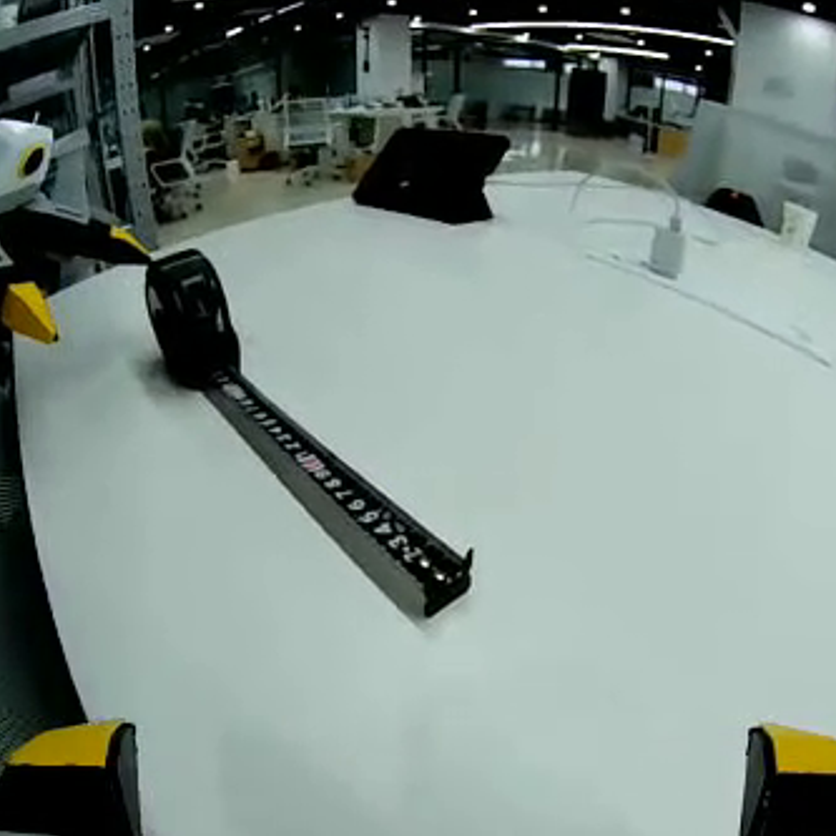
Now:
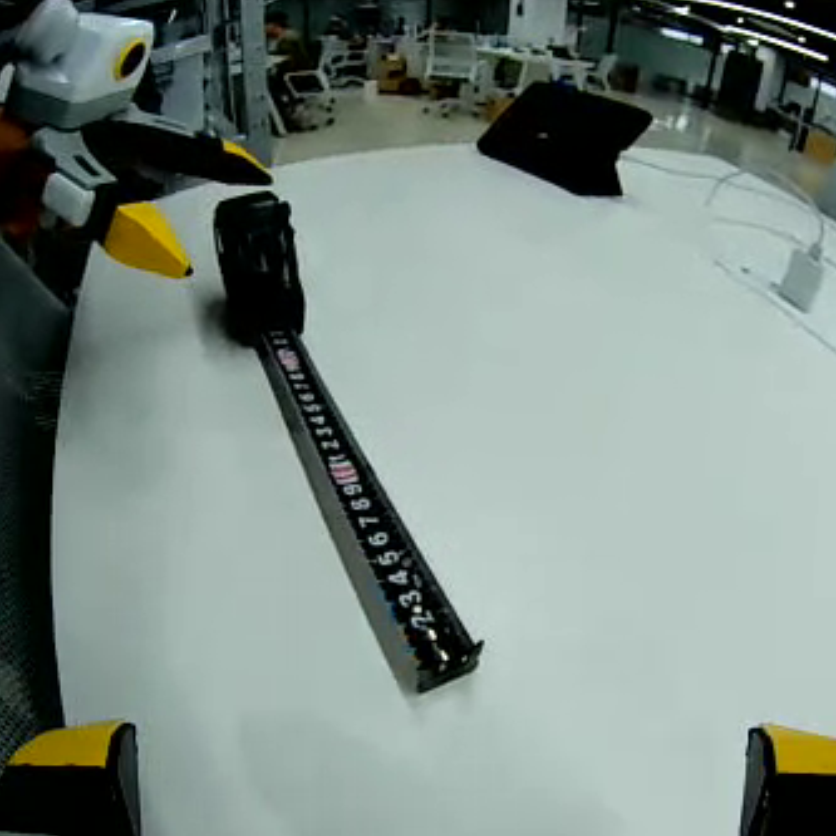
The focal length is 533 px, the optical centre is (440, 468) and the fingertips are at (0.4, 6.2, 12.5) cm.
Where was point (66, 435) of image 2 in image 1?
[35, 485]
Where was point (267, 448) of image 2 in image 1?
[230, 469]
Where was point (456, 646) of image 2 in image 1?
[449, 567]
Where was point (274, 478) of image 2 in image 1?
[243, 493]
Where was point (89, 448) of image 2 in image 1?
[61, 492]
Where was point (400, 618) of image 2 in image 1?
[393, 556]
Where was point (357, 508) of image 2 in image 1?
[331, 486]
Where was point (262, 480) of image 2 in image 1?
[232, 497]
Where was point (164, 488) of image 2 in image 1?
[140, 519]
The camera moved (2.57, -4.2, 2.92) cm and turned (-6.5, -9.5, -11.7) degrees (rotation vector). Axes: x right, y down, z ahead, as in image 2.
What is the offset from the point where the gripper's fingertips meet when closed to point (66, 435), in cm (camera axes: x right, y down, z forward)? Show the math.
In image 1: (35, 485)
Lens distortion: too large to triangulate
Estimated depth ~ 25.3 cm
Right of the camera ~ -21.7 cm
Down from the camera ~ -1.9 cm
From the fingertips = (right, down, depth) - fingertips = (-21.7, -1.9, 25.3) - (0.4, 6.2, 12.5) = (-22.1, -8.1, 12.8) cm
Between the fingers? no
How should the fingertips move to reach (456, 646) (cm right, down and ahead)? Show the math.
In image 1: (449, 567)
Lens distortion: small
With the camera's turn undone = (449, 567) rotated by (6.5, 9.5, 11.7) degrees = (523, 515)
Parallax in y = 515 - 646 = -131 px
Pixels from centre = 515 - 468 = 47 px
Depth = (focal length * move down - pixels from centre * move ahead) / parallax = (533 * (-4.2) - 47 * 2.92) / (-131) = (-2238.6 - 137.24) / (-131) = -2375.84 / (-131) = 18.1 cm
Right of the camera ~ 0.5 cm
Down from the camera ~ 6.3 cm
From the fingertips = (right, down, depth) - fingertips = (0.5, 6.3, 18.1) - (0.4, 6.2, 12.5) = (0.1, 0.1, 5.6) cm
Between the fingers? no
